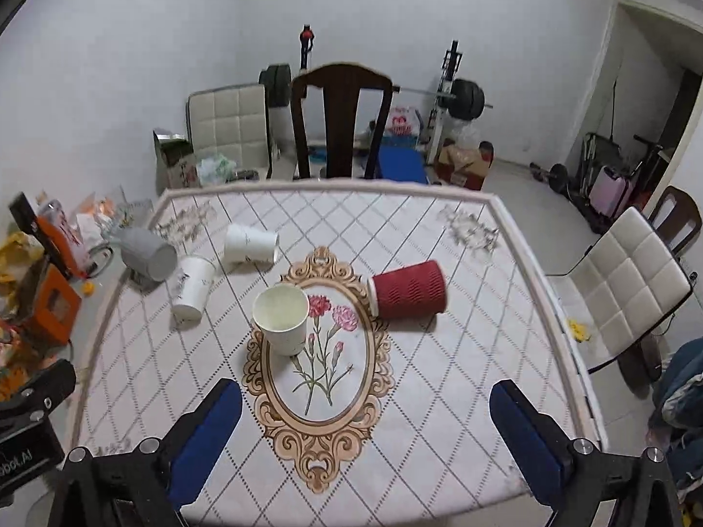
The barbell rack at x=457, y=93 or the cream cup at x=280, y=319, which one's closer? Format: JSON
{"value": "cream cup"}

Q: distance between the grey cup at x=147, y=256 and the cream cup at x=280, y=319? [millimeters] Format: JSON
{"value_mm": 291}

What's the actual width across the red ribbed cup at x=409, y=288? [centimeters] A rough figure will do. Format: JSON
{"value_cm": 10}

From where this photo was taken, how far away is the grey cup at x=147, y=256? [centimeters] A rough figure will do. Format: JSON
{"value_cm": 42}

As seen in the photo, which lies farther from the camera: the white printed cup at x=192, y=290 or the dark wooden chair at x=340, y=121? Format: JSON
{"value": "dark wooden chair"}

